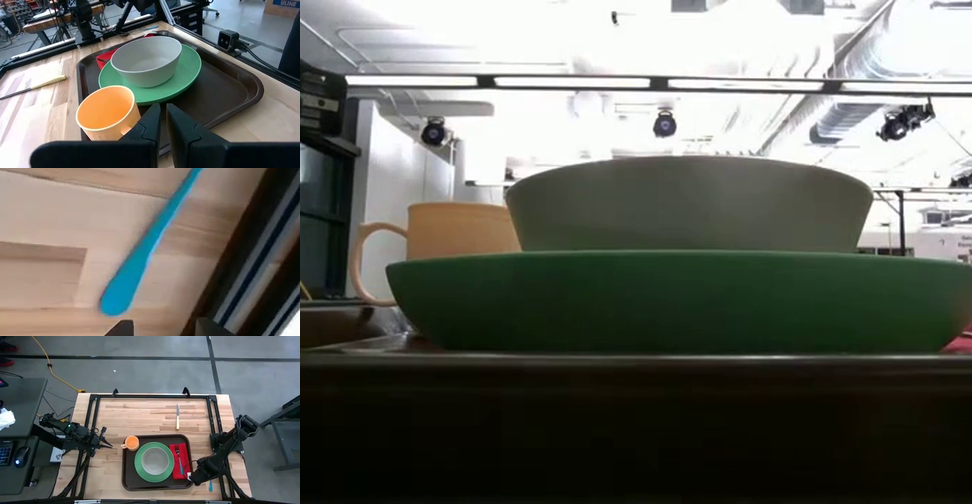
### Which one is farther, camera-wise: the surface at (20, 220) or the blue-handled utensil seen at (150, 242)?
the blue-handled utensil seen at (150, 242)

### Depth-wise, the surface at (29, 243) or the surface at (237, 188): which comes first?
the surface at (29, 243)

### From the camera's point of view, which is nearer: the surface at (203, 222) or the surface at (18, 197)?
the surface at (18, 197)

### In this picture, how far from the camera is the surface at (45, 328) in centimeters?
21.5 centimetres

